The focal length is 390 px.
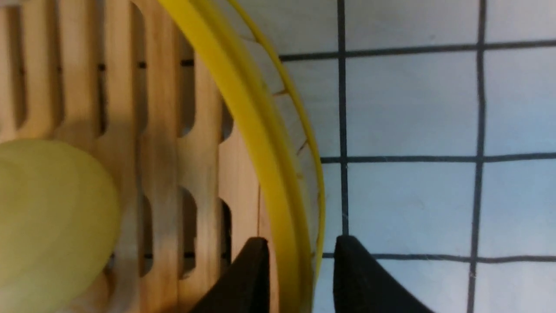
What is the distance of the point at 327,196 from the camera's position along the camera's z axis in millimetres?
155

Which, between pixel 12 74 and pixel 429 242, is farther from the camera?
pixel 429 242

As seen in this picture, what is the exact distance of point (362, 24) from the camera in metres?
0.141

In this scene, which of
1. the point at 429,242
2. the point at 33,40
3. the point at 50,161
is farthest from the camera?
the point at 429,242

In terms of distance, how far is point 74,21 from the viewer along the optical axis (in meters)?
0.129

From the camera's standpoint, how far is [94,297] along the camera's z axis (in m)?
0.133

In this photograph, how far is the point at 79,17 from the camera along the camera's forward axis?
129mm

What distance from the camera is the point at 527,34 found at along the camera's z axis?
13.7 cm

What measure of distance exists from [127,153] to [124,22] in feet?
0.137

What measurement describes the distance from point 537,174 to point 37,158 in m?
0.165

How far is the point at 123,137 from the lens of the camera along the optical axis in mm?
130

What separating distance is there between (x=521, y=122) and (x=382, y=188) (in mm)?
54

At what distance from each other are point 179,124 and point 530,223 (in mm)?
134

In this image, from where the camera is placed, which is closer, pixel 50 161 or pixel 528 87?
pixel 50 161

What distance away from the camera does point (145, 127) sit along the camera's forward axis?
0.133 meters

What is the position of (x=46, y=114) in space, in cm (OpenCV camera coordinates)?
(-8.1, -1.7, 13.4)

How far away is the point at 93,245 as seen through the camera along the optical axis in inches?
4.40

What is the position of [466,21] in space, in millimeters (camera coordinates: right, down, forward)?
(63, -50, 138)

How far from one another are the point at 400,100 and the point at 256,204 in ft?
0.217

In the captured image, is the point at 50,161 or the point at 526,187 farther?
the point at 526,187

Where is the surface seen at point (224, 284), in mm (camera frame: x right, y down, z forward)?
(-14, 27, 87)

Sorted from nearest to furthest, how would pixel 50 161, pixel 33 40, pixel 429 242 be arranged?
1. pixel 50 161
2. pixel 33 40
3. pixel 429 242

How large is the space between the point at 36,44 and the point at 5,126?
3.1 centimetres
